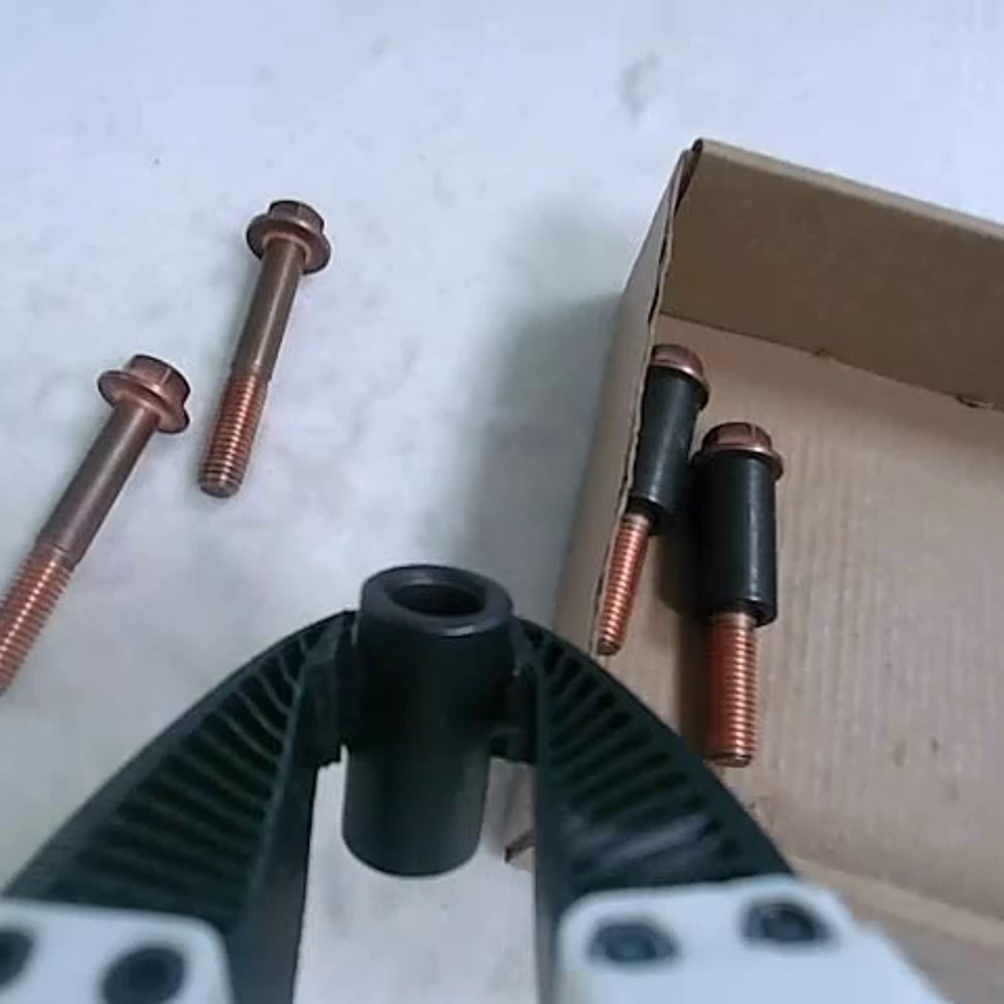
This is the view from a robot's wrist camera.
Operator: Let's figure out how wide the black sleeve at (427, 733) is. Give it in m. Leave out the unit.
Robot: 0.021
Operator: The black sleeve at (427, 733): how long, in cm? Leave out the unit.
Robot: 4.2
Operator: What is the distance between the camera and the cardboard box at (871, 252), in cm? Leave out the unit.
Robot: 21.7
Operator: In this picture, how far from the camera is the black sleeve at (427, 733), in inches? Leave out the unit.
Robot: 4.7
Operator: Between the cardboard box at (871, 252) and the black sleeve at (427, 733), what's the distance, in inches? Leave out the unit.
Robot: 6.4
